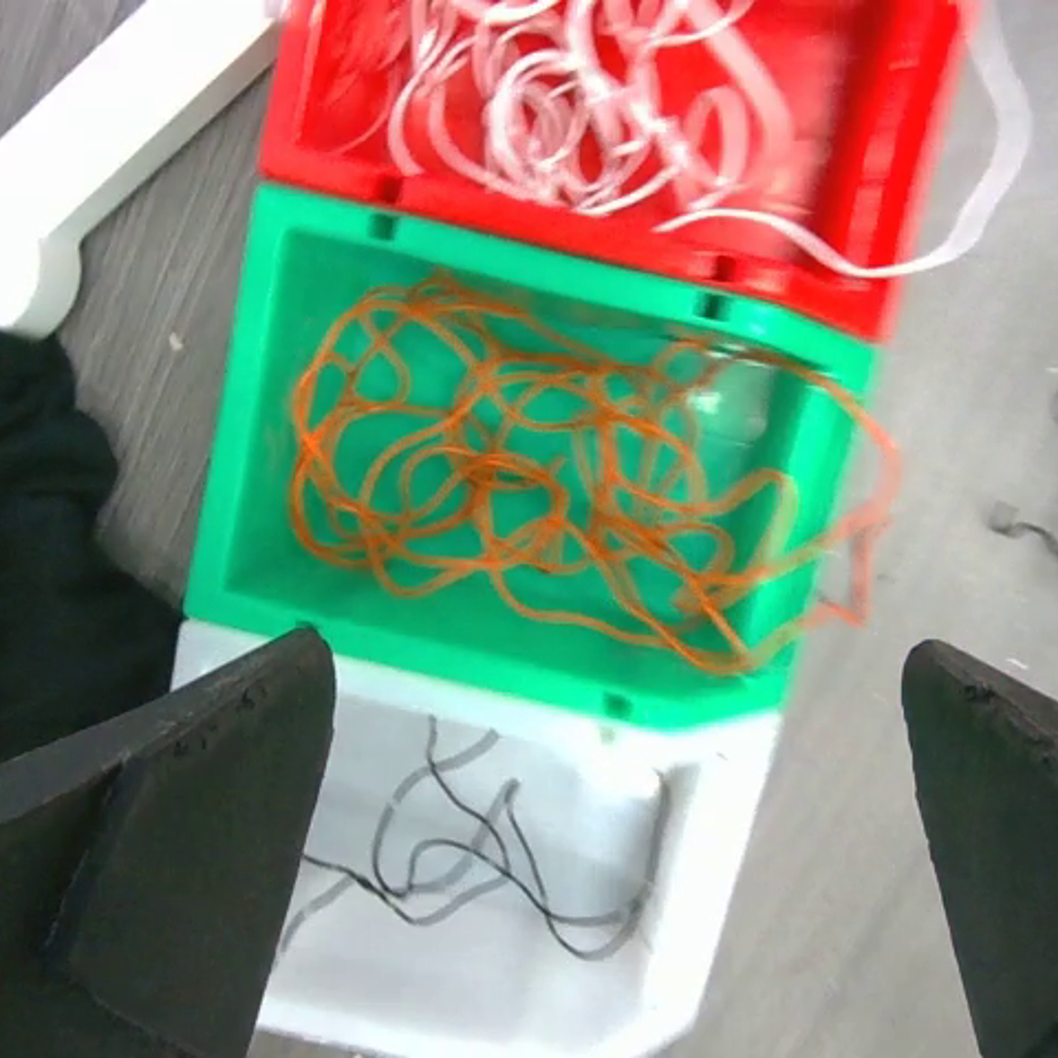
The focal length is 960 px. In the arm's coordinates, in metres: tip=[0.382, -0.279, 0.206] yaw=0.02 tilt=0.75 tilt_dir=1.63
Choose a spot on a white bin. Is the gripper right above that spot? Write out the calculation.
White bin: pixel (697, 884)
Going straight down, the gripper lands at: (641, 523)
Gap right in the picture ≈ 0.020 m
Gap up in the picture ≈ -0.118 m
Picture right, in the arm's axes = (cos(yaw), sin(yaw)) = (cos(0.02), sin(0.02)) = (1.000, 0.020)
Picture up, in the arm's axes = (-sin(yaw), cos(yaw)) = (-0.020, 1.000)
Move = gap right × picture right + gap up × picture up = 0.020 × (1.000, 0.020) + (-0.118) × (-0.020, 1.000) = (0.022, -0.118) m
Target = tip + move = (0.382, -0.279) + (0.022, -0.118) = (0.404, -0.397) m
Distance to move = √(0.022² + (-0.118)²) = 0.120 m
Lined up (within 0.02 m)? 0.120 ≥ 0.02, so no
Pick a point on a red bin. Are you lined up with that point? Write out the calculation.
Red bin: pixel (889, 155)
Going straight down, the gripper lands at: (641, 523)
Gap right in the picture ≈ 0.072 m
Gap up in the picture ≈ 0.110 m
Picture right, in the arm's axes = (cos(yaw), sin(yaw)) = (cos(0.02), sin(0.02)) = (1.000, 0.020)
Picture up, in the arm's axes = (-sin(yaw), cos(yaw)) = (-0.020, 1.000)
Move = gap right × picture right + gap up × picture up = 0.072 × (1.000, 0.020) + 0.110 × (-0.020, 1.000) = (0.070, 0.111) m
Target = tip + move = (0.382, -0.279) + (0.070, 0.111) = (0.452, -0.168) m
Distance to move = √(0.070² + 0.111²) = 0.131 m
Lined up (within 0.02 m)? 0.131 ≥ 0.02, so no
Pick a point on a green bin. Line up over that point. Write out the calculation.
Green bin: pixel (236, 422)
Going straight down, the gripper lands at: (641, 523)
Gap right in the picture ≈ -0.106 m
Gap up in the picture ≈ 0.034 m
Picture right, in the arm's axes = (cos(yaw), sin(yaw)) = (cos(0.02), sin(0.02)) = (1.000, 0.020)
Picture up, in the arm's axes = (-sin(yaw), cos(yaw)) = (-0.020, 1.000)
Move = gap right × picture right + gap up × picture up = -0.106 × (1.000, 0.020) + 0.034 × (-0.020, 1.000) = (-0.107, 0.032) m
Target = tip + move = (0.382, -0.279) + (-0.107, 0.032) = (0.275, -0.247) m
Distance to move = √((-0.107)² + 0.032²) = 0.112 m
Lined up before the move (within 0.02 m)? 0.112 ≥ 0.02, so no
